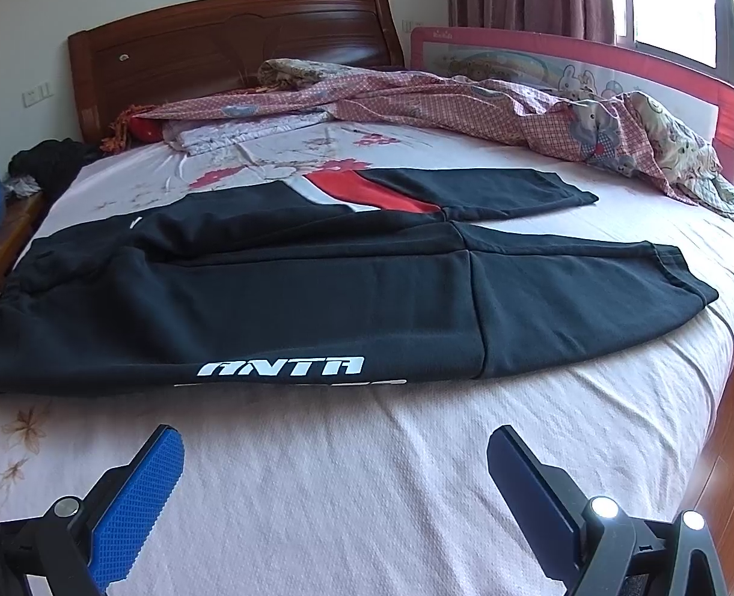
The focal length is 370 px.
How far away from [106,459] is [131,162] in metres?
1.006

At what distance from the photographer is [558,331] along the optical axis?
26.6cm

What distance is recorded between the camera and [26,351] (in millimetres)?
208

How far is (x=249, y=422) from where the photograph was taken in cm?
21.1

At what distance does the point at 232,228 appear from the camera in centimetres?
36.0

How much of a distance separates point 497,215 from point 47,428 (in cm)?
51.0

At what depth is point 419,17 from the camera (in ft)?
6.446

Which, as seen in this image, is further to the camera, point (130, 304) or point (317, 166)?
point (317, 166)

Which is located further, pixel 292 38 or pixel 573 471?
pixel 292 38

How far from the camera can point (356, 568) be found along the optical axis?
0.144 m

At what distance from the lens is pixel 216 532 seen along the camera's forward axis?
15.3cm

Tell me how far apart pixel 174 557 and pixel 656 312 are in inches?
17.01

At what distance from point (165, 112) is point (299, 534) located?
4.623ft

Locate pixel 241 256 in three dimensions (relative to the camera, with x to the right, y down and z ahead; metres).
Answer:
(-0.122, -0.042, 0.349)

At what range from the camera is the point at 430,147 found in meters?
0.737

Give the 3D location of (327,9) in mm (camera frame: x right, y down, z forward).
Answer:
(-178, -1645, 1634)

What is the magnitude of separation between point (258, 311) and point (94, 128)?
5.670 ft

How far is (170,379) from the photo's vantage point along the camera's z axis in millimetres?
208

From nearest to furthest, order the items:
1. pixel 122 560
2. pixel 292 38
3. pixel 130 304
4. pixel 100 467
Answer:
pixel 122 560 → pixel 100 467 → pixel 130 304 → pixel 292 38

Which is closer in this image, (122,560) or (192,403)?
(122,560)

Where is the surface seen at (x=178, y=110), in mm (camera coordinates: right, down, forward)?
(-655, -692, 1094)

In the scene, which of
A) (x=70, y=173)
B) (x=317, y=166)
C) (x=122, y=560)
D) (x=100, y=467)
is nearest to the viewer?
(x=122, y=560)

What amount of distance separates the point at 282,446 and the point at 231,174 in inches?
23.04
